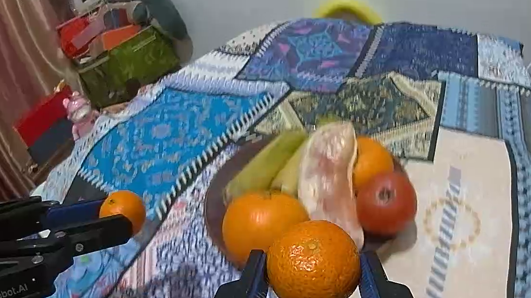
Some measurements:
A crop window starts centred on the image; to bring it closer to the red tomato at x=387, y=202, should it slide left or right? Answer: Right
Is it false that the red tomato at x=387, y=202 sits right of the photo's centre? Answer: No
